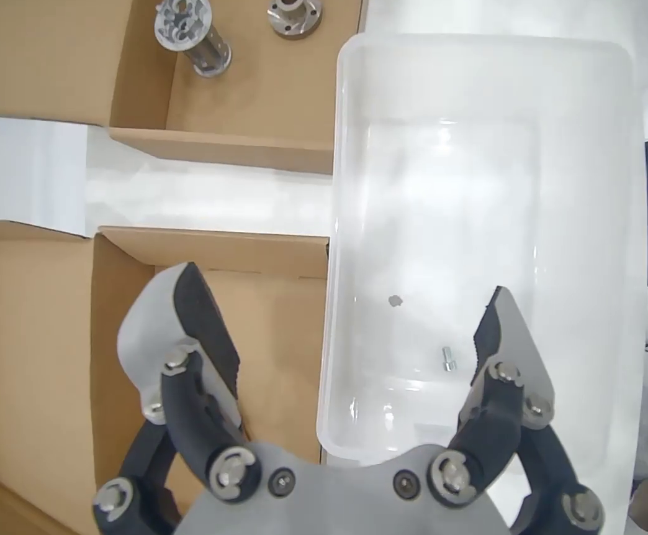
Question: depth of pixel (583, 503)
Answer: roughly 60 mm

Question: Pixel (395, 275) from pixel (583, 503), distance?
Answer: roughly 235 mm

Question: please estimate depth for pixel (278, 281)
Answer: roughly 304 mm

